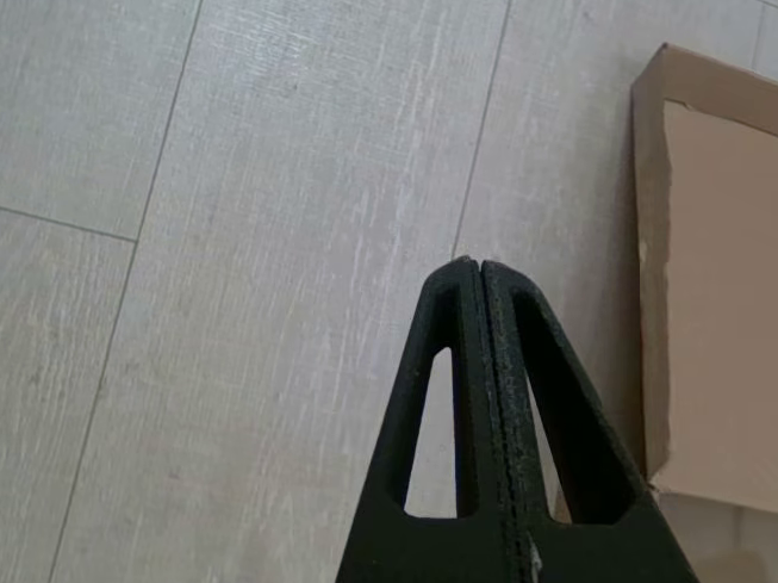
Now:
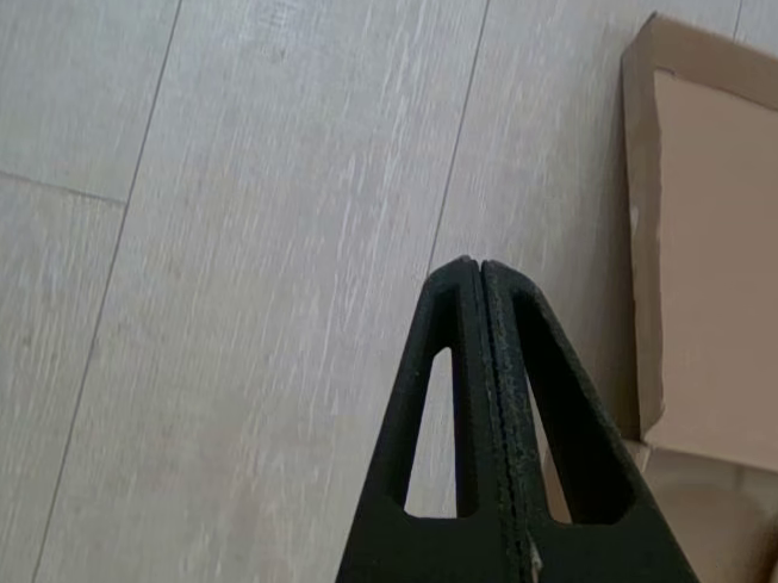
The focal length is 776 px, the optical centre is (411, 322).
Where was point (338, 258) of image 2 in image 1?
[350, 294]
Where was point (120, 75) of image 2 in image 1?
[131, 111]
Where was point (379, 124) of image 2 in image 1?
[392, 158]
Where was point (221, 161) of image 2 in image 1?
[231, 197]
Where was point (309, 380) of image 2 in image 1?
[319, 419]
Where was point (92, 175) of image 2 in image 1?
[101, 212]
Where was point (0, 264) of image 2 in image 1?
[8, 301]
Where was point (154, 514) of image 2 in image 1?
[161, 556]
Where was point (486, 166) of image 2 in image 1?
[500, 200]
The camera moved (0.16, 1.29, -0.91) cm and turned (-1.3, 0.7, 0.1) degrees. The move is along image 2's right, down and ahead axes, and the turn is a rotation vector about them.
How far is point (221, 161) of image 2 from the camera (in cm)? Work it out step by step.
In image 1: (231, 197)
Lens distortion: small
With the camera's turn undone = (231, 197) rotated by (1.3, -0.7, -0.1) degrees = (220, 179)
Parallax in y = 179 - 161 = 18 px
Pixels from centre = 179 - 322 = -143 px
Depth = (focal length * move down - pixels from centre * move ahead) / parallax = (776 * 1.29 - (-143) * (-0.91)) / 18 = (1001.04 - 130.13) / 18 = 870.91 / 18 = 48.4 cm
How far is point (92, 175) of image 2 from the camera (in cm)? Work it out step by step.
In image 1: (101, 212)
Lens distortion: small
With the camera's turn undone = (101, 212) rotated by (1.3, -0.7, -0.1) degrees = (89, 194)
Parallax in y = 194 - 175 = 19 px
Pixels from centre = 194 - 322 = -128 px
Depth = (focal length * move down - pixels from centre * move ahead) / parallax = (776 * 1.29 - (-128) * (-0.91)) / 19 = (1001.04 - 116.48) / 19 = 884.56 / 19 = 46.6 cm
